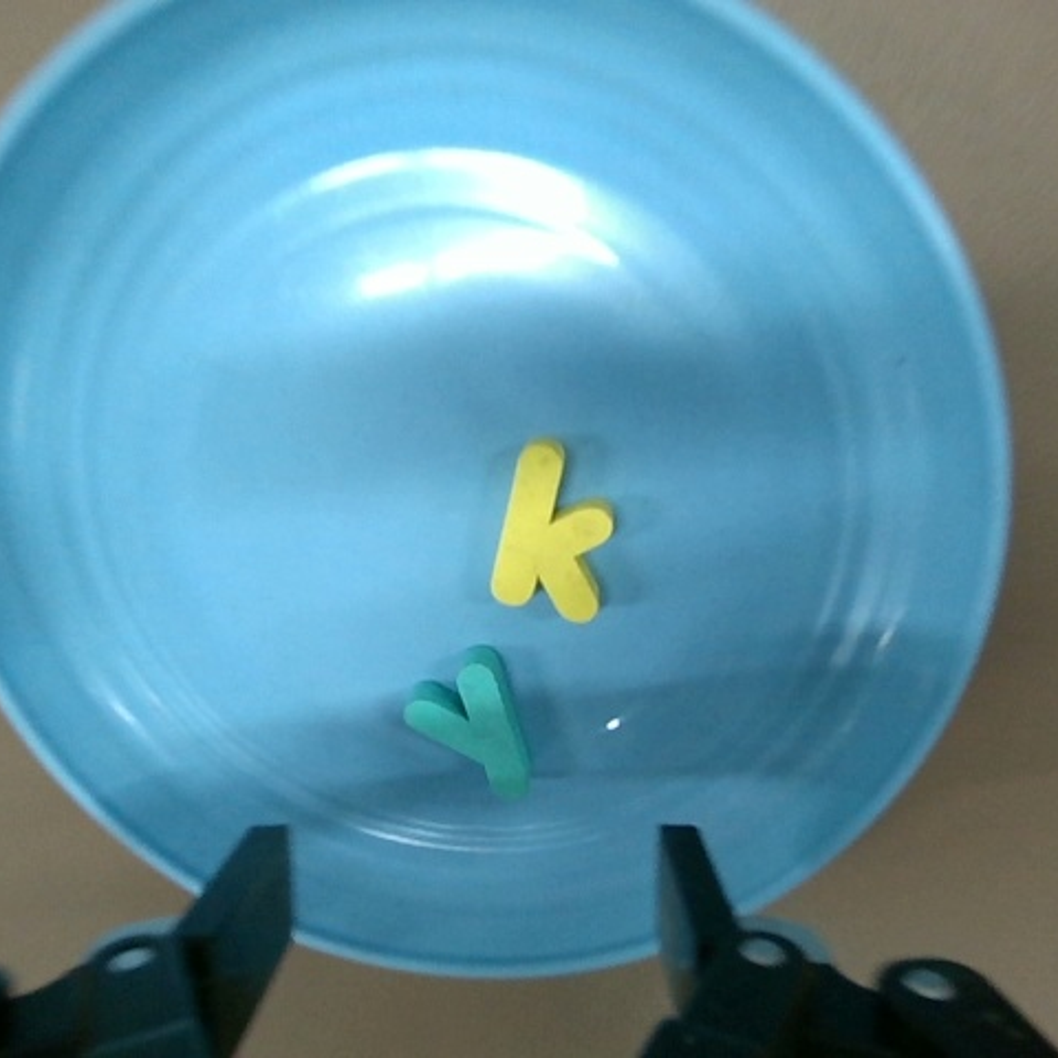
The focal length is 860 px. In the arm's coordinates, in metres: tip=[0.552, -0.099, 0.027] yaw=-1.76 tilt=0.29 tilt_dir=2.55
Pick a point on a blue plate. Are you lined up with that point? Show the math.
Blue plate: pixel (82, 397)
Spot straight below the gripper: (491, 787)
Gap right in the picture ≈ -0.080 m
Gap up in the picture ≈ 0.086 m
Picture right, in the arm's axes = (cos(yaw), sin(yaw)) = (cos(-1.76), sin(-1.76)) = (-0.188, -0.982)
Picture up, in the arm's axes = (-sin(yaw), cos(yaw)) = (0.982, -0.188)
Move = gap right × picture right + gap up × picture up = -0.080 × (-0.188, -0.982) + 0.086 × (0.982, -0.188) = (0.099, 0.062) m
Target = tip + move = (0.552, -0.099) + (0.099, 0.062) = (0.651, -0.037) m
Length of the move = √(0.099² + 0.062²) = 0.117 m
Lined up (within 0.02 m)? 0.117 ≥ 0.02, so no
